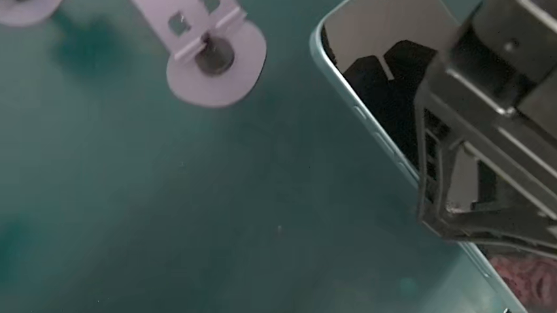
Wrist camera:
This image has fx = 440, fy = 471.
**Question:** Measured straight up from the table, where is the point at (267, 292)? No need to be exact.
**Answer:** Measured up from the table, the point at (267, 292) is at 0 mm.

